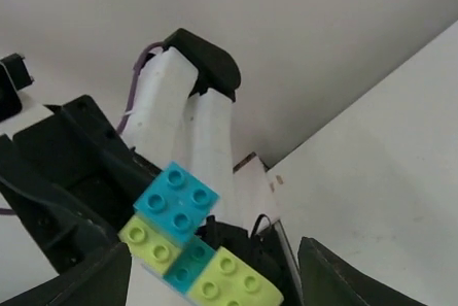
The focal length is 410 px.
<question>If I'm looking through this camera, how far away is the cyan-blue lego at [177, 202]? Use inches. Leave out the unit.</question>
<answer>8.0</answer>
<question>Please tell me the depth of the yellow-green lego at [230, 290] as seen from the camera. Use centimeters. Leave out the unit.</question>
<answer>21.3</answer>
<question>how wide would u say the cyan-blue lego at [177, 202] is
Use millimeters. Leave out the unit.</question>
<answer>31</answer>
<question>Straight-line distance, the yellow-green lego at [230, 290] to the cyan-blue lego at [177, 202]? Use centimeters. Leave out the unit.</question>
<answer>5.4</answer>
